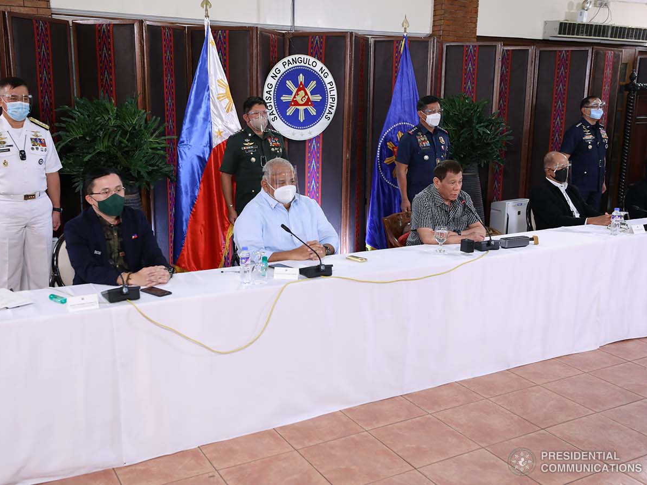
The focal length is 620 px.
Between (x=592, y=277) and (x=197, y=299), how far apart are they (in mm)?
2250

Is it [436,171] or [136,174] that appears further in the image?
[136,174]

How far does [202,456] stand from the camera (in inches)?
96.7

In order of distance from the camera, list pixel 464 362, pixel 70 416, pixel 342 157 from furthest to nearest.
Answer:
pixel 342 157
pixel 464 362
pixel 70 416

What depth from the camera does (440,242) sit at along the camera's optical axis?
3181 mm

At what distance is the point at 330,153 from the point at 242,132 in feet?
4.05

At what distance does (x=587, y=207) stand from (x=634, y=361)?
1.22 m

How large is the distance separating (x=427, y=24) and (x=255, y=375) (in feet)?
16.7

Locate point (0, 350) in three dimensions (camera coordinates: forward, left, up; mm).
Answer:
(2071, 1074, -359)

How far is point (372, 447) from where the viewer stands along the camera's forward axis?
2562 millimetres

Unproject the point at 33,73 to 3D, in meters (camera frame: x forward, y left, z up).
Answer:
(4.25, 1.98, 1.16)

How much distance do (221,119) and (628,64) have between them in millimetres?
5206

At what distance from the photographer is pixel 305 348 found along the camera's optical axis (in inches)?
104

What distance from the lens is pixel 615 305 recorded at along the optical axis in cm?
364

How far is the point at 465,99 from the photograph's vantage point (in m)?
5.64

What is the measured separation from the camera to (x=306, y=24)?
19.5 feet

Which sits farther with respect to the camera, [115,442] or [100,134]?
[100,134]

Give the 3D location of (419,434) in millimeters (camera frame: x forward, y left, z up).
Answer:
(2668, -413, -825)

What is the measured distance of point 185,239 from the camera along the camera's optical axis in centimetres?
494

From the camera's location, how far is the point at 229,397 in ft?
8.25

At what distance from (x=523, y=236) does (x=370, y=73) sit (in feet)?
9.58

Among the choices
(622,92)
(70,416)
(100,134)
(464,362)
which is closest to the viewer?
(70,416)

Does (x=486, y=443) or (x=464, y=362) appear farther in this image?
(x=464, y=362)
